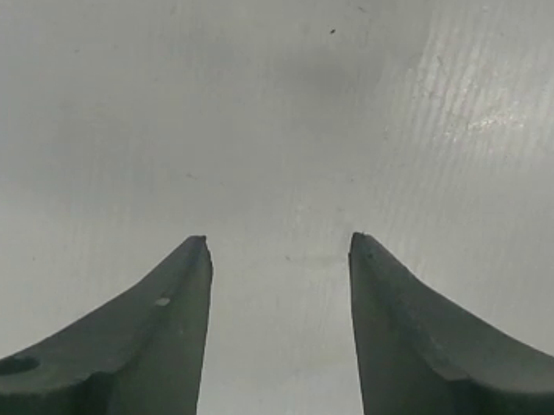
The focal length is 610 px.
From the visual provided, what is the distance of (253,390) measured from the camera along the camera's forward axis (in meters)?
0.318

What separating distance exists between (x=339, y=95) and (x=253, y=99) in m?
0.039

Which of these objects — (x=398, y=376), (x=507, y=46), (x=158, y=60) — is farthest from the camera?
(x=158, y=60)

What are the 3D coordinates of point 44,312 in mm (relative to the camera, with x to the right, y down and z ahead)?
(-121, 55, 321)

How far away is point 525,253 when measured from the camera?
28.1 centimetres

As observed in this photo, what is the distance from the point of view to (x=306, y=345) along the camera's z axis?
30.7 cm

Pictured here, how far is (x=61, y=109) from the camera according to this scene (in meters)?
0.291

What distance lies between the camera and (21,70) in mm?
289

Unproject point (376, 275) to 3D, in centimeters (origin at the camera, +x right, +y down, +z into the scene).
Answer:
(1.9, 1.2, 11.4)

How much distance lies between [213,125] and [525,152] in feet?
0.466

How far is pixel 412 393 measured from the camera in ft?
0.251

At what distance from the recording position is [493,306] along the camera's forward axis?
29.0cm

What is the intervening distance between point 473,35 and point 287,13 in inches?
3.21

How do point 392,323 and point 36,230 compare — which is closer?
point 392,323

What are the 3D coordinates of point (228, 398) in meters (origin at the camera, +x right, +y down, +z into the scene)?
(-0.025, 0.099, 0.321)

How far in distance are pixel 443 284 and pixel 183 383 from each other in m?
0.206

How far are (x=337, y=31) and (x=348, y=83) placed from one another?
2.3 cm

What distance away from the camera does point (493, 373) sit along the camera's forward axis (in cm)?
7.0

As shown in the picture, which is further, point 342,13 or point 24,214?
point 24,214

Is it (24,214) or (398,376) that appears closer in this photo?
(398,376)

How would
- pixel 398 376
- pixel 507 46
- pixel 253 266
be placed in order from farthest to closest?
1. pixel 253 266
2. pixel 507 46
3. pixel 398 376

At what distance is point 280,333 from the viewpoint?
307mm

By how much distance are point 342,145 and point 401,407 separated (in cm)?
20.4
